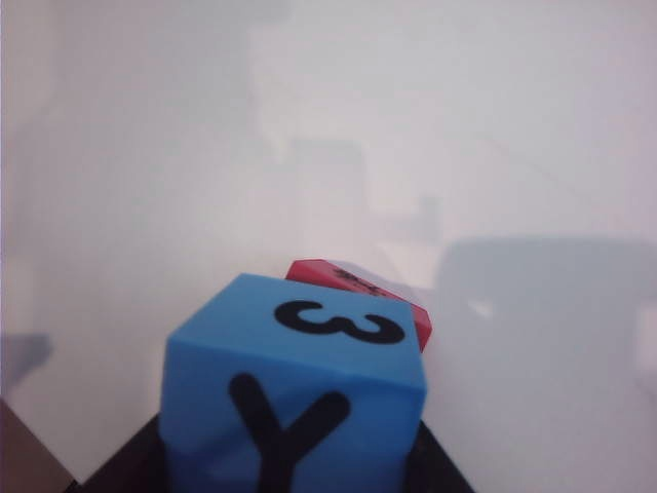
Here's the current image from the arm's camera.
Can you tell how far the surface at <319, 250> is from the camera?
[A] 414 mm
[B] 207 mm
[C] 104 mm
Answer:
[B] 207 mm
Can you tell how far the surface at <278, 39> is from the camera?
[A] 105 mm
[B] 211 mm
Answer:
[B] 211 mm
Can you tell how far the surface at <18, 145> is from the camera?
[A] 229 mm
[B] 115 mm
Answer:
[A] 229 mm
